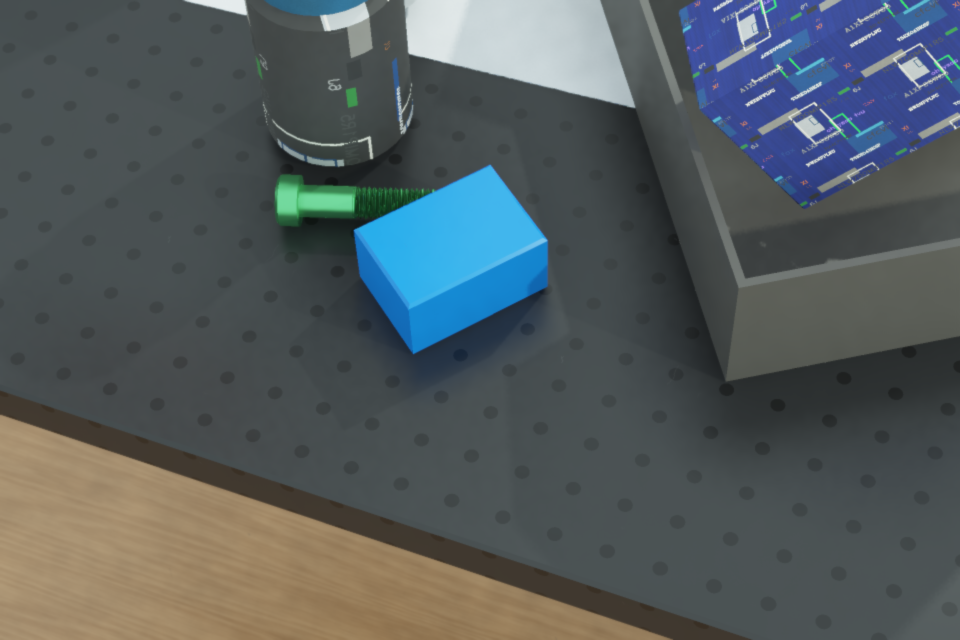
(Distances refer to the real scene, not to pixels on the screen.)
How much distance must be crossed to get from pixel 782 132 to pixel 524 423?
0.174 m

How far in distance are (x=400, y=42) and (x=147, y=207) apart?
15.1 cm

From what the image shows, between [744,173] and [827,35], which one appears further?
[744,173]

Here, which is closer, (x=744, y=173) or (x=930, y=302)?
(x=930, y=302)

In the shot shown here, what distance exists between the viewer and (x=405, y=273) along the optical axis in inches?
35.72

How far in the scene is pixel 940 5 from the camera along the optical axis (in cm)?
81.7

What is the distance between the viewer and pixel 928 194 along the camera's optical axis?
3.179 feet

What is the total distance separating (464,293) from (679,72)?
0.616 feet

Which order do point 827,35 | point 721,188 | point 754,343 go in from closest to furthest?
point 827,35
point 754,343
point 721,188

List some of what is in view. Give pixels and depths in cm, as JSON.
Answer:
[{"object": "block", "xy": [452, 258], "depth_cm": 91.1}]

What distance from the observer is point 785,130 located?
2.846 ft

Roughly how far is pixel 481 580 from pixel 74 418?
835mm

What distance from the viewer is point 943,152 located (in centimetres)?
98.3

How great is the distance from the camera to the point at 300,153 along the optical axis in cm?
98.4

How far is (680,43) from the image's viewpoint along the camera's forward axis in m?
1.027

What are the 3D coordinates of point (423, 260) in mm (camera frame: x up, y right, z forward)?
(27, -26, 911)

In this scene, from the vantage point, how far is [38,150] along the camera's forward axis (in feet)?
3.294

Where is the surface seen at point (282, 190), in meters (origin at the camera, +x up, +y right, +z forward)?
(0.062, -0.094, 0.955)
